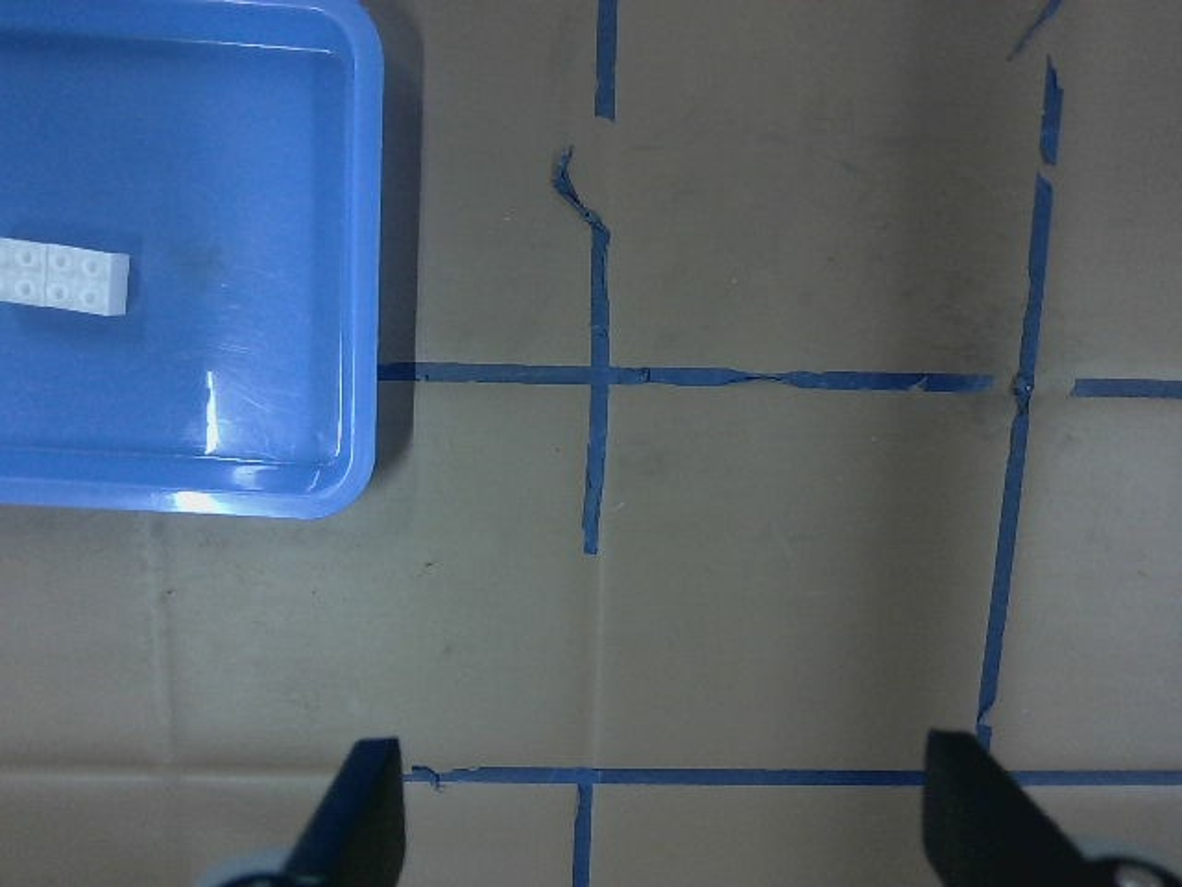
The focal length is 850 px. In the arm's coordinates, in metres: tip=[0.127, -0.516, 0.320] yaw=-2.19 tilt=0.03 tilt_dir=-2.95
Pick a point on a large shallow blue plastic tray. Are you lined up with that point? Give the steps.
Large shallow blue plastic tray: pixel (194, 137)
Going straight down, the gripper lands at: (607, 483)
Gap right in the picture: about -0.212 m
Gap up in the picture: about 0.187 m
Picture right, in the arm's axes = (cos(yaw), sin(yaw)) = (cos(-2.19), sin(-2.19)) = (-0.580, -0.814)
Picture up, in the arm's axes = (-sin(yaw), cos(yaw)) = (0.814, -0.580)
Move = gap right * picture right + gap up * picture up = -0.212 * (-0.580, -0.814) + 0.187 * (0.814, -0.580) = (0.275, 0.064) m
Goal = tip + move = (0.127, -0.516) + (0.275, 0.064) = (0.402, -0.452) m
Length of the move = sqrt(0.275^2 + 0.064^2) = 0.282 m
Lined up (within 0.02 m)? 0.282 >= 0.02, so no
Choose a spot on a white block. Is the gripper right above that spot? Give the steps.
White block: pixel (47, 276)
Going straight down, the gripper lands at: (607, 483)
Gap right in the picture: about -0.284 m
Gap up in the picture: about 0.117 m
Picture right, in the arm's axes = (cos(yaw), sin(yaw)) = (cos(-2.19), sin(-2.19)) = (-0.580, -0.814)
Picture up, in the arm's axes = (-sin(yaw), cos(yaw)) = (0.814, -0.580)
Move = gap right * picture right + gap up * picture up = -0.284 * (-0.580, -0.814) + 0.117 * (0.814, -0.580) = (0.260, 0.163) m
Goal = tip + move = (0.127, -0.516) + (0.260, 0.163) = (0.387, -0.353) m
Length of the move = sqrt(0.260^2 + 0.163^2) = 0.307 m
Lined up (within 0.02 m)? 0.307 >= 0.02, so no
